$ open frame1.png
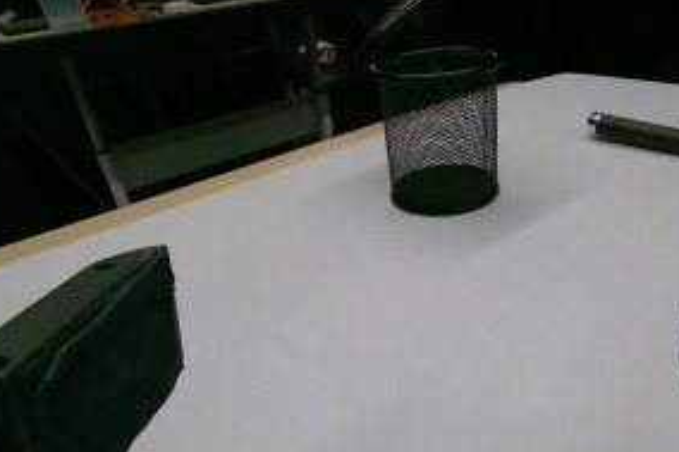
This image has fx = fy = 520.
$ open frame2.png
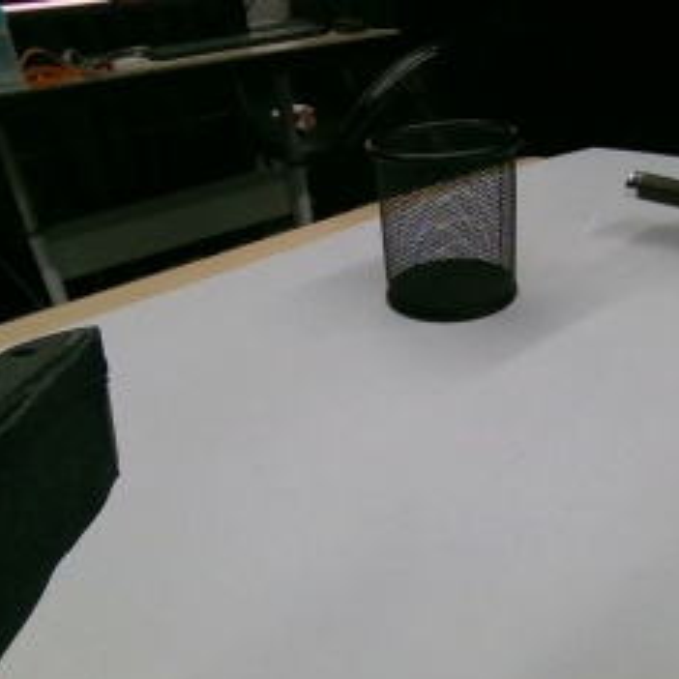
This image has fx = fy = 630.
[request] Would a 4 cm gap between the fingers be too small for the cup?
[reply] yes
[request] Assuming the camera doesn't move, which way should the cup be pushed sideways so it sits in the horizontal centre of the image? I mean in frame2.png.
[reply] left
